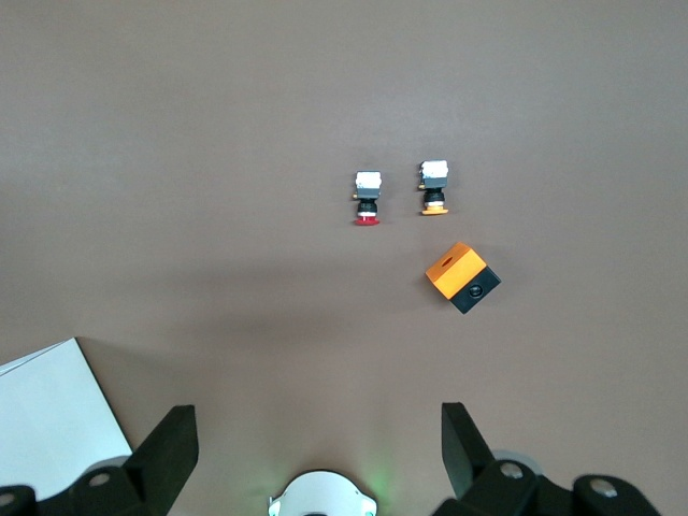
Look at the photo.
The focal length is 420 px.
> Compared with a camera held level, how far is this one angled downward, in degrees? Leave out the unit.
80
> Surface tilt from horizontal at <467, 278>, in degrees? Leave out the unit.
1
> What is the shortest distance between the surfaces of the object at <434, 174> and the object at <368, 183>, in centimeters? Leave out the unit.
5.7
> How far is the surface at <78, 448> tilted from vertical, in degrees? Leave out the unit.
3
